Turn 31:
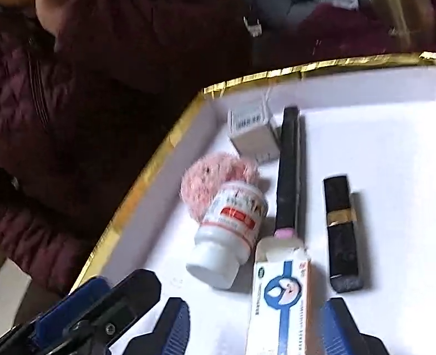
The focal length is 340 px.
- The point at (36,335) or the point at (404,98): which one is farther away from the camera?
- The point at (404,98)
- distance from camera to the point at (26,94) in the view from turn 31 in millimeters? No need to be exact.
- 380 mm
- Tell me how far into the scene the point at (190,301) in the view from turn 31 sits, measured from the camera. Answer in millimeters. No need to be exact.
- 207 mm
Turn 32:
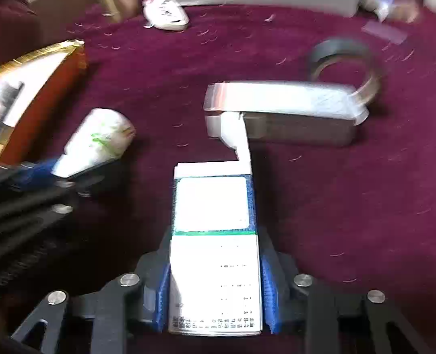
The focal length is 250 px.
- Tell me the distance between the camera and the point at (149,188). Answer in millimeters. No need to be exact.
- 154 mm
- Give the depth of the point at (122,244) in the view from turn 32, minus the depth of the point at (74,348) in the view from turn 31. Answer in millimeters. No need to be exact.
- 26 mm
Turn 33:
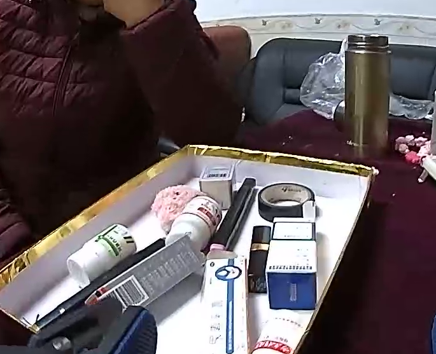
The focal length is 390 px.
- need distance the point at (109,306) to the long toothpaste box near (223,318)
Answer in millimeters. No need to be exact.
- 94 mm
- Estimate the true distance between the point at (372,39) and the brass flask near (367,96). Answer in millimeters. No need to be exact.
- 80 mm
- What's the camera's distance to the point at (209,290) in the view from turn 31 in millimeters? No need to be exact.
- 206 mm
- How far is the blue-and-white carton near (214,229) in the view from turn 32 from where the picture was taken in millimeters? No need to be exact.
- 97 mm
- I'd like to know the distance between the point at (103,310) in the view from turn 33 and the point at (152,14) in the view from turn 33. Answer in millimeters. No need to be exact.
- 400 mm
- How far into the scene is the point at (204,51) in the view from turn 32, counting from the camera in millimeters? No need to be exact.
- 231 mm
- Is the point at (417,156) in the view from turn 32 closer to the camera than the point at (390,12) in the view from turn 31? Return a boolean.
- True
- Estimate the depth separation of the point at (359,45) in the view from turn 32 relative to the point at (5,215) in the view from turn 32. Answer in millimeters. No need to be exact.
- 44 mm
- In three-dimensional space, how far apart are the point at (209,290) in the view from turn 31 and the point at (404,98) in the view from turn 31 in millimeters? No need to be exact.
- 213 mm
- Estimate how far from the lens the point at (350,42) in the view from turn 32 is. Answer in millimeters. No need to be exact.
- 124 mm
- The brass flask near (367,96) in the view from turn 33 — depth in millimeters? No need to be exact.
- 500 mm
